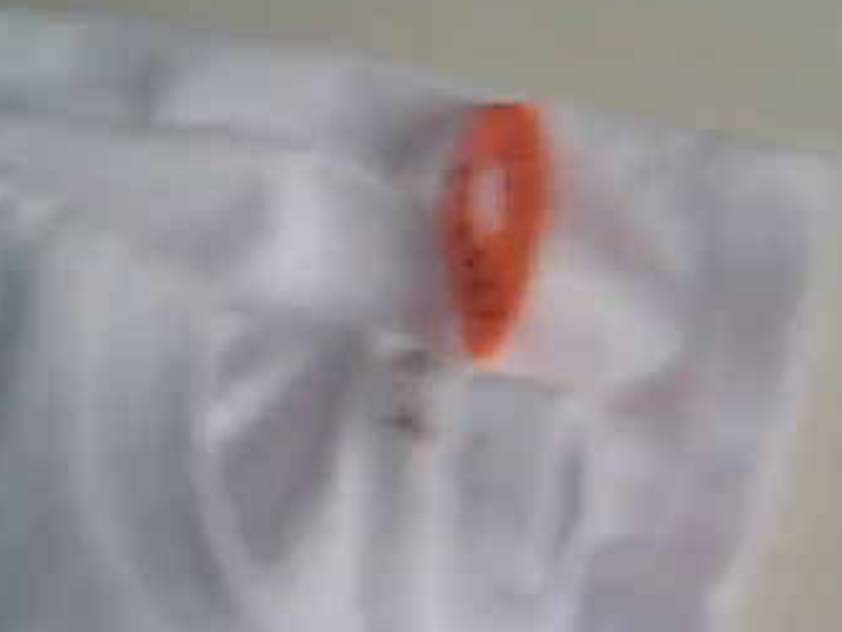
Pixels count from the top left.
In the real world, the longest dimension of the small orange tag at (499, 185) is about 4.5 centimetres.
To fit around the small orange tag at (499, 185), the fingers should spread 1.8 centimetres.
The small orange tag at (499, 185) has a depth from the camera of 21.6 centimetres.
